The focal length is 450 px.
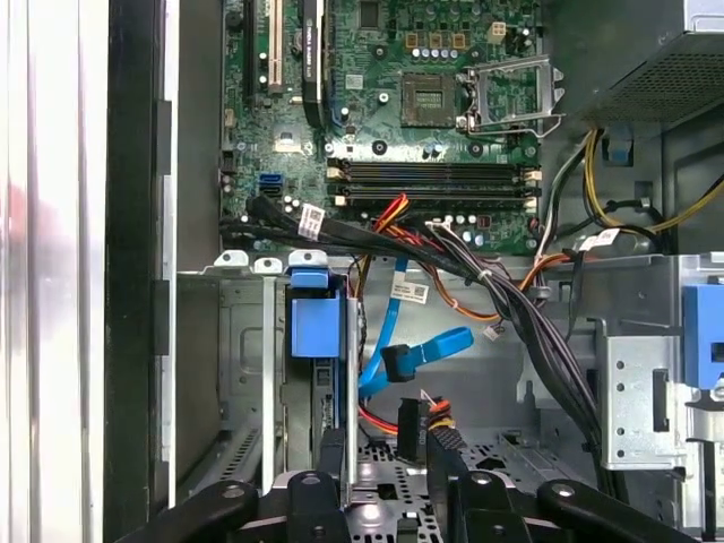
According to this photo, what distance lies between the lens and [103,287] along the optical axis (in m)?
0.182

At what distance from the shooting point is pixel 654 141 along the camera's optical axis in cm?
36.5

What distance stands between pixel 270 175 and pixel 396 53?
137 mm

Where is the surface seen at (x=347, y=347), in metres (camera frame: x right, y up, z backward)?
(-0.005, -0.034, -0.212)

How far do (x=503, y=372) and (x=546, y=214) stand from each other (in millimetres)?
130

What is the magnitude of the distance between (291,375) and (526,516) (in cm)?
12.2

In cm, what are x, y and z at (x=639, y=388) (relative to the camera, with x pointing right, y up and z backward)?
(12.8, -5.1, -20.2)

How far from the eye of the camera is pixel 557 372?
0.782ft

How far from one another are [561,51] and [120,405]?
0.359m

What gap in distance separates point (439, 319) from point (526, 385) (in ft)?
0.278

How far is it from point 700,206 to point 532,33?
18.0 cm

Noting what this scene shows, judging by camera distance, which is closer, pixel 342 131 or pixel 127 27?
pixel 127 27

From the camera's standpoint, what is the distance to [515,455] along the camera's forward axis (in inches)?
12.47

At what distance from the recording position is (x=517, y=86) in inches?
13.78

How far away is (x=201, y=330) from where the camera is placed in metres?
0.306

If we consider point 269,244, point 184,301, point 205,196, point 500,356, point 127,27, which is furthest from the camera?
point 500,356

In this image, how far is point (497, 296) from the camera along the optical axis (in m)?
0.278

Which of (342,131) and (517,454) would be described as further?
(342,131)

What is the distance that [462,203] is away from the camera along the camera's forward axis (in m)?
0.336

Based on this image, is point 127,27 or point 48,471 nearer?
point 127,27

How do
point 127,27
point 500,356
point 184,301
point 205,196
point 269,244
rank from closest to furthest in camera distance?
point 127,27 < point 184,301 < point 205,196 < point 269,244 < point 500,356

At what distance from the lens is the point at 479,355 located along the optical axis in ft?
1.186

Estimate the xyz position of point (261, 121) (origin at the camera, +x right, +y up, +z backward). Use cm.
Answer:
(-7.4, 11.8, -34.2)
